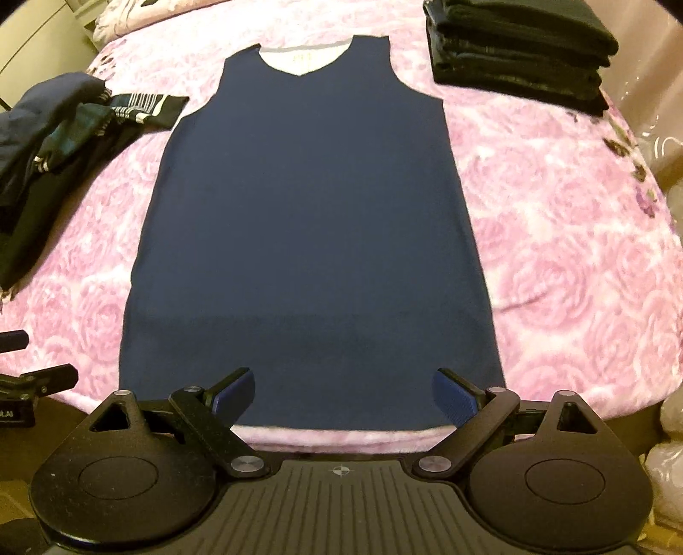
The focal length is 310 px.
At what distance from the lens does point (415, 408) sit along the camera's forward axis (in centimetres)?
25.2

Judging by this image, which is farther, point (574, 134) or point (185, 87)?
point (185, 87)

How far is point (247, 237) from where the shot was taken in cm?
31.2

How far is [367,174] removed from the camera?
0.32 metres

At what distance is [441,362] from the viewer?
0.26m

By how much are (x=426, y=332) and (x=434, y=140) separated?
0.769ft

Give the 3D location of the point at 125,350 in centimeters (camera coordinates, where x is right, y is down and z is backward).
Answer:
(-23.1, 6.0, -29.6)

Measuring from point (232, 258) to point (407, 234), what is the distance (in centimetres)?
17.2

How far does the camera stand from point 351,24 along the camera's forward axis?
0.45m

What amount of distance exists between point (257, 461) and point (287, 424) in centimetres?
21.6

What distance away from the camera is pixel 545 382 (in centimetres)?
24.6

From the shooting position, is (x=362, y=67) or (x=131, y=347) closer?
(x=131, y=347)

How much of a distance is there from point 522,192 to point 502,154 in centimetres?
5.9

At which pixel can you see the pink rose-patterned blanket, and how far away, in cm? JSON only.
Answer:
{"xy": [555, 235], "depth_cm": 28.6}

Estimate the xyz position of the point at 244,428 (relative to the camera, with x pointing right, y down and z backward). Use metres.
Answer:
(-0.081, 0.118, -0.262)

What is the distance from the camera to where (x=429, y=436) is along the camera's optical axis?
0.25 meters

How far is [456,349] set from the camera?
10.46 inches

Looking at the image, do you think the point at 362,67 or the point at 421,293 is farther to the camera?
the point at 362,67
